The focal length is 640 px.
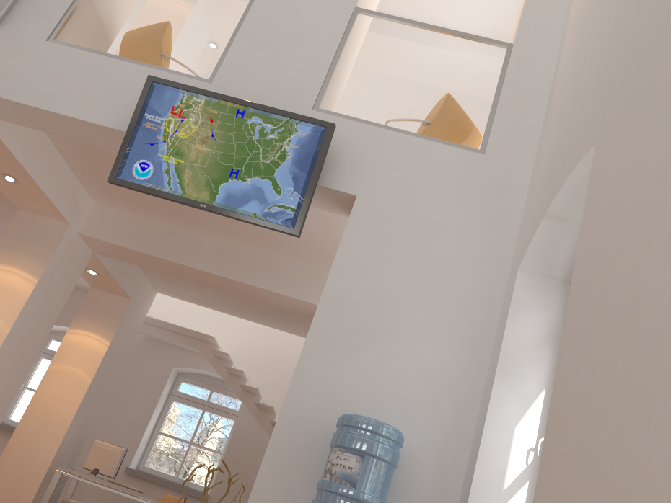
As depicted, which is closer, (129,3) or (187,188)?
(187,188)

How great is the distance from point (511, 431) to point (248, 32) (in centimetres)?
355

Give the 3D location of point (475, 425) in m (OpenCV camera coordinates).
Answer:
(0.82, 1.02, 3.74)

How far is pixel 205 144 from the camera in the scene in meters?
4.40

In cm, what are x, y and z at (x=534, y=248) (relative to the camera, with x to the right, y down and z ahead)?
(115, -1, 367)

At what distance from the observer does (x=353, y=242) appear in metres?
4.26

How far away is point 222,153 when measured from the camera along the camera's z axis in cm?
437

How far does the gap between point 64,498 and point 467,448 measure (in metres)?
6.20

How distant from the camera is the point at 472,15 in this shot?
25.5ft

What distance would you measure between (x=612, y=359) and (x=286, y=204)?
2860 millimetres

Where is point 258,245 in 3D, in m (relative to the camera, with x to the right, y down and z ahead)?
(-0.82, -0.07, 6.81)

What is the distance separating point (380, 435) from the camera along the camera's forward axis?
3305mm

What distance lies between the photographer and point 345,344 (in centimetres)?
396

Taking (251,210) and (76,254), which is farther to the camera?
(76,254)

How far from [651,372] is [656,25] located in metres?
1.38

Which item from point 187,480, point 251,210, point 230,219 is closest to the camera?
point 187,480

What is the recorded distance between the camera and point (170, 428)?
39.7 feet

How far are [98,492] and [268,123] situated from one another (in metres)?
7.56

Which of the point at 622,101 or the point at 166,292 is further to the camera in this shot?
the point at 166,292

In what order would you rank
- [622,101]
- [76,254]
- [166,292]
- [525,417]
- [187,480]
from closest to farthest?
1. [622,101]
2. [525,417]
3. [187,480]
4. [76,254]
5. [166,292]

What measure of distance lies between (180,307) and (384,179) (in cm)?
722

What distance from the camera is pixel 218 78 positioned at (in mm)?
4857

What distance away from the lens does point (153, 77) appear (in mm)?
4516
